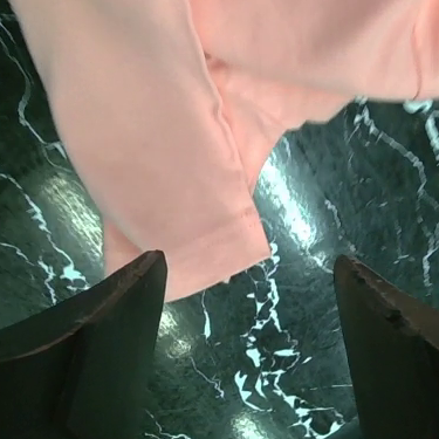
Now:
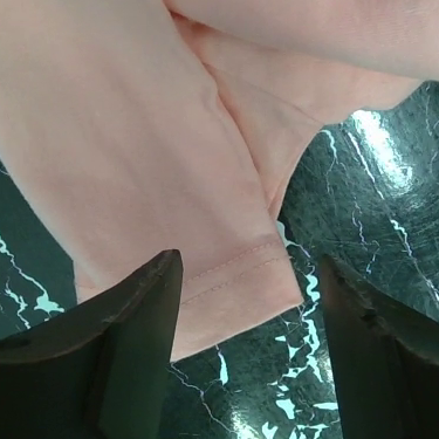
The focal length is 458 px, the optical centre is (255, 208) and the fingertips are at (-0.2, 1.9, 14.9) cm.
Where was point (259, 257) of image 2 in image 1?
[242, 223]
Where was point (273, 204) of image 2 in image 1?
[250, 186]
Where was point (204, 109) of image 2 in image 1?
[212, 119]
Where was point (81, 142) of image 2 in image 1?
[126, 140]
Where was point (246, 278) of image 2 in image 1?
[233, 238]
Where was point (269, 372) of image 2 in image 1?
[242, 325]
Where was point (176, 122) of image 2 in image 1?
[193, 126]
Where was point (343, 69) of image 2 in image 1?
[300, 93]
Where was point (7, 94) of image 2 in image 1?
[81, 105]
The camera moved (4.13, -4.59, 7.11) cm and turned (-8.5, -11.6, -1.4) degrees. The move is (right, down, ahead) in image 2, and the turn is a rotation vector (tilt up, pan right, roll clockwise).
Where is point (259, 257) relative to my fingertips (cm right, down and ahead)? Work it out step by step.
Same point in image 1: (242, 223)
Lens distortion: small
With the camera's turn undone = (242, 223) rotated by (8.5, 11.6, 1.4) degrees = (336, 155)
Disparity in y = 155 - 257 = -102 px
Pixels from centre = 155 - 208 = -53 px
Depth = (focal length * move down - pixels from centre * move ahead) / disparity = (458 * (-4.59) - (-53) * 7.11) / (-102) = (-2102.22 - (-376.83)) / (-102) = -1725.39 / (-102) = 16.9 cm
Right of the camera = (x - centre x) * depth / focal length = (259 - 255) * 16.9 / 458 = 0.1 cm
Down from the camera = (y - centre y) * depth / focal length = (257 - 208) * 16.9 / 458 = 1.8 cm
Offset = (right, down, depth) - fingertips = (0.1, 1.8, 16.9) - (-0.2, 1.9, 14.9) = (0.3, -0.1, 2.0) cm
Between the fingers? maybe
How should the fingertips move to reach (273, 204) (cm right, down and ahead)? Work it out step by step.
Same point in image 1: (250, 186)
Lens distortion: small
With the camera's turn undone = (250, 186) rotated by (8.5, 11.6, 1.4) degrees = (346, 117)
Disparity in y = 117 - 204 = -87 px
Pixels from centre = 117 - 208 = -91 px
Depth = (focal length * move down - pixels from centre * move ahead) / disparity = (458 * (-4.59) - (-91) * 7.11) / (-87) = (-2102.22 - (-647.01)) / (-87) = -1455.21 / (-87) = 16.7 cm
Right of the camera = (x - centre x) * depth / focal length = (273 - 255) * 16.7 / 458 = 0.7 cm
Down from the camera = (y - centre y) * depth / focal length = (204 - 208) * 16.7 / 458 = -0.1 cm
Offset = (right, down, depth) - fingertips = (0.7, -0.1, 16.7) - (-0.2, 1.9, 14.9) = (0.9, -2.0, 1.8) cm
Between the fingers? no
